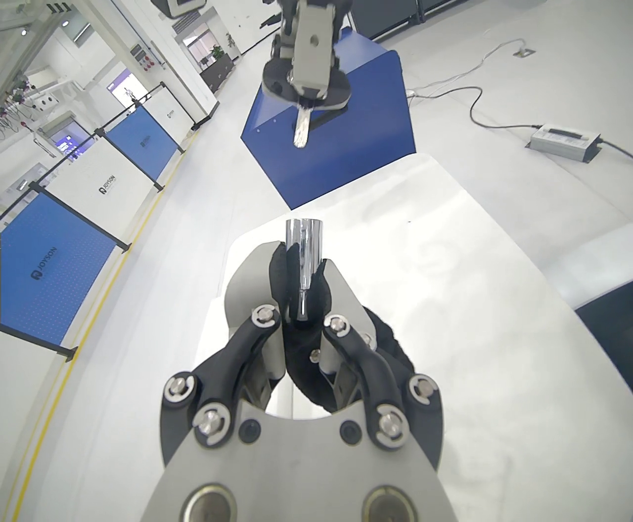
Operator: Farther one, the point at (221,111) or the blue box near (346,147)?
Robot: The point at (221,111).
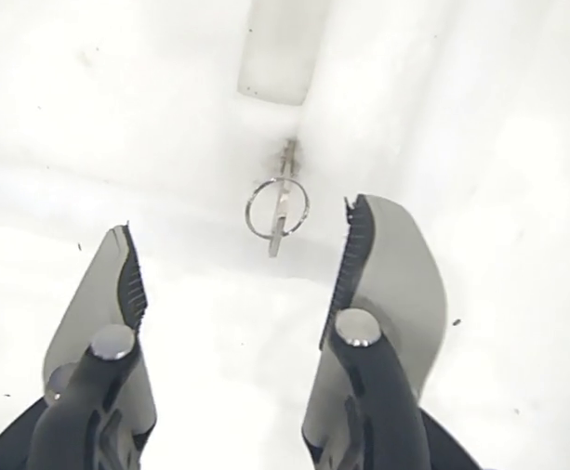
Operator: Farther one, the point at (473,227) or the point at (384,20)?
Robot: The point at (473,227).
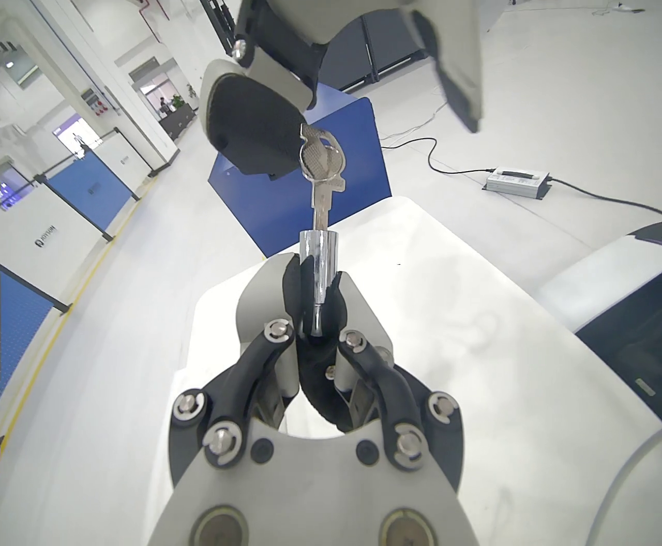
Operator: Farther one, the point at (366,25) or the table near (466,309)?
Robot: The point at (366,25).
